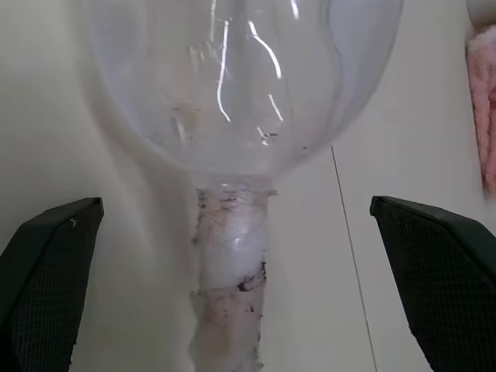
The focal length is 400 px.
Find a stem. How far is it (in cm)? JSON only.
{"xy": [233, 211], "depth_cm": 8.6}
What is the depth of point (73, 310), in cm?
7.8
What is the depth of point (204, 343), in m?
0.10
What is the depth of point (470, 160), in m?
0.36
